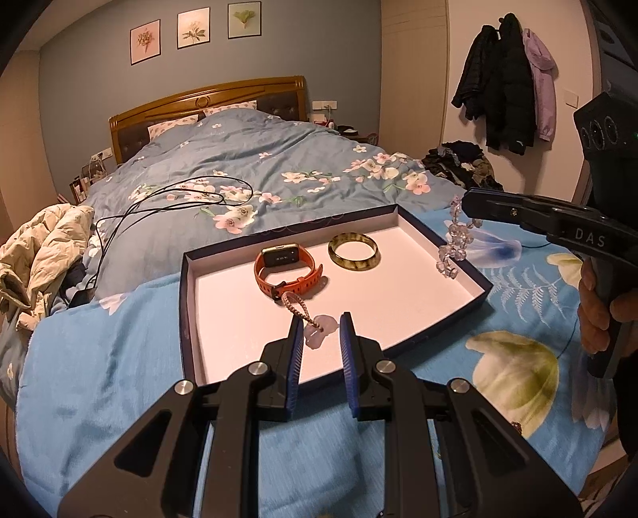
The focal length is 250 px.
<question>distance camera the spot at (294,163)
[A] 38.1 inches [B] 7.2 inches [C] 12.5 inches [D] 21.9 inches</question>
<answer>[A] 38.1 inches</answer>
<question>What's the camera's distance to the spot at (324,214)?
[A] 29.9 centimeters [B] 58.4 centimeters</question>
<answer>[B] 58.4 centimeters</answer>
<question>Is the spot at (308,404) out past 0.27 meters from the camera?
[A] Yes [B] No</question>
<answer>[B] No</answer>
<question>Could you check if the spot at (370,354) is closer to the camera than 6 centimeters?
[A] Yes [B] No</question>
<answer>[B] No</answer>
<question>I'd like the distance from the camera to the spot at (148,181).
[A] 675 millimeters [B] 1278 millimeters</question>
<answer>[A] 675 millimeters</answer>
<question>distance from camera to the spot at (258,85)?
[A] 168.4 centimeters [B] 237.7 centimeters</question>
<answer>[A] 168.4 centimeters</answer>
